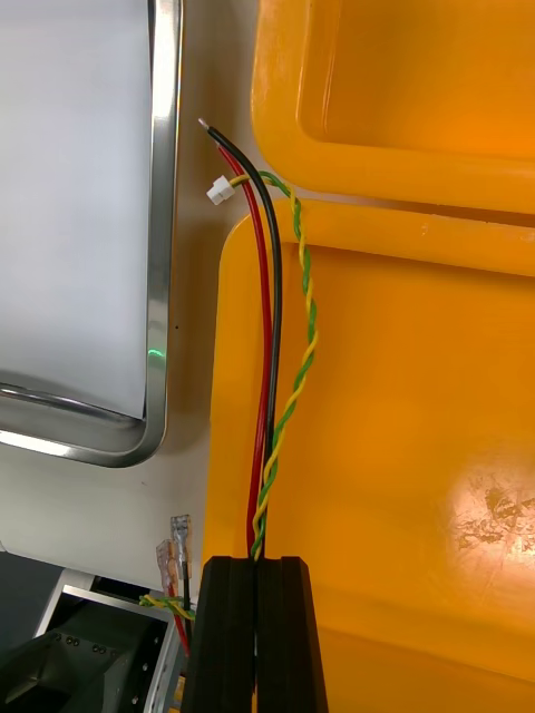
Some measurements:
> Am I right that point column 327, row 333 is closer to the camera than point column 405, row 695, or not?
yes
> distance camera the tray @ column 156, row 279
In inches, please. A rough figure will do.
It's roughly 8 inches from the lens.
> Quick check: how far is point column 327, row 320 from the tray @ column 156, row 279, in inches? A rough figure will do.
About 3 inches.
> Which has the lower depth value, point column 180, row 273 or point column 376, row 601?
Point column 180, row 273 is the nearer one.
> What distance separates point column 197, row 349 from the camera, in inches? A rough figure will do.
Estimated at 10 inches.
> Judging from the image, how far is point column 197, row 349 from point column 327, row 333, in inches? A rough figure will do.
I get 3 inches.
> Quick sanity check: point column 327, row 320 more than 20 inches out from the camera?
no
